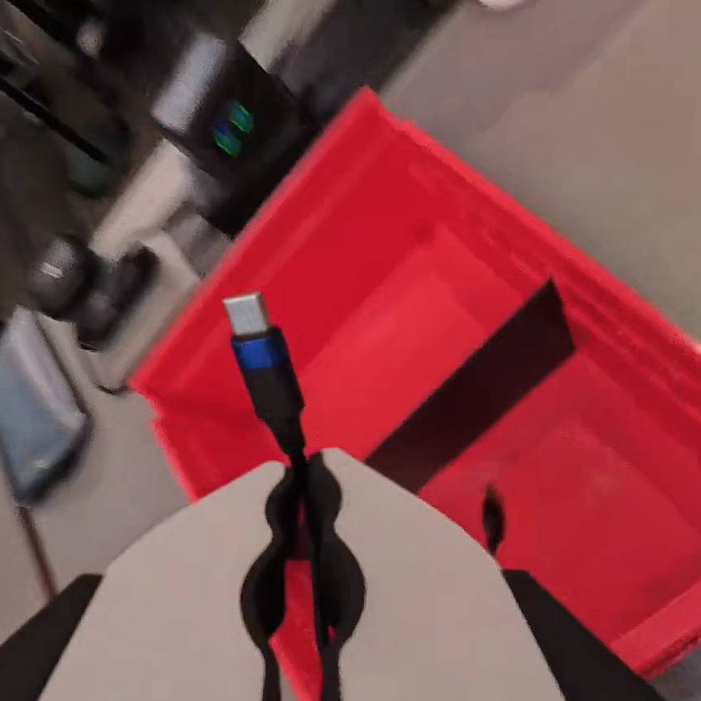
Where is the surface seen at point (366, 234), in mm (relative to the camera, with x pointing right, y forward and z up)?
(7, 435, 62)

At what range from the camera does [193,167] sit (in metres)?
0.579

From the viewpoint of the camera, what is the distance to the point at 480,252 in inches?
16.53

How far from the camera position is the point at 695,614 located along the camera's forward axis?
0.834ft

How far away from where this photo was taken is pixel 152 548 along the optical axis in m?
0.093

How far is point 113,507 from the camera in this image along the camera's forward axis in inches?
20.99

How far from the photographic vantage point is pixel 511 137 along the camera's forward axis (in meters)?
0.460

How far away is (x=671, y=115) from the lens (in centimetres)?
40.9

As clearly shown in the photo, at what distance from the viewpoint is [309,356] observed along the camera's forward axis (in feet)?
1.545

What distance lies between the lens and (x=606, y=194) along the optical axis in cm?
41.0
